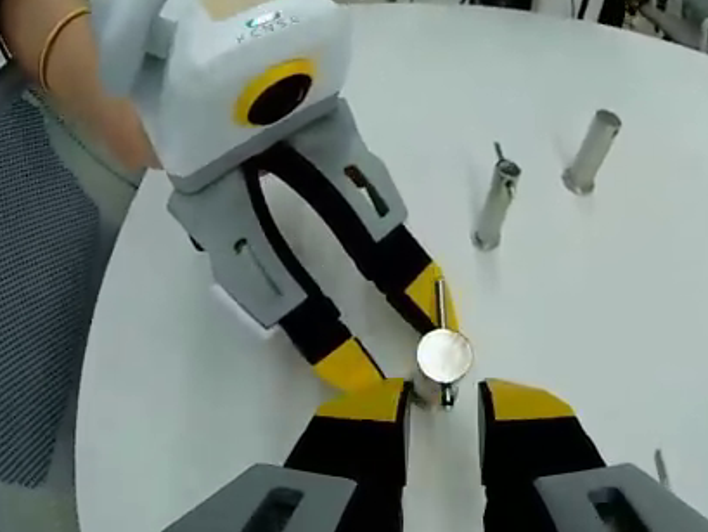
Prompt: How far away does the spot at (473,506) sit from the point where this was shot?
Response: 14.3 centimeters

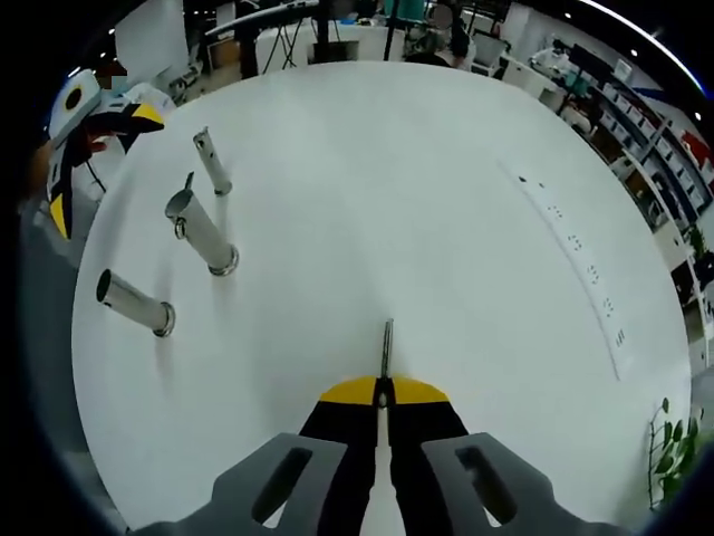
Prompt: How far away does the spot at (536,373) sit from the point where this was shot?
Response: 12.9 centimeters

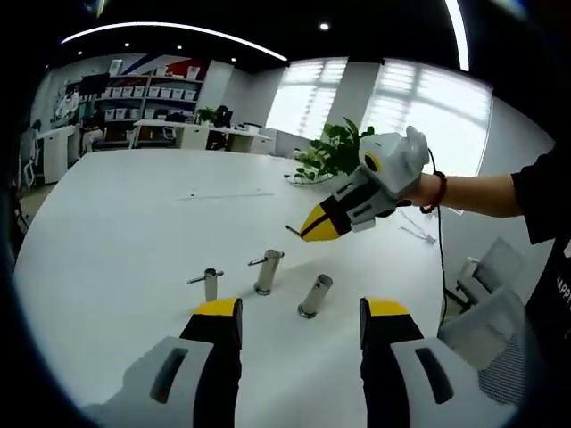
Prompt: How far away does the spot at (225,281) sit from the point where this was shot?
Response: 23.6 centimeters

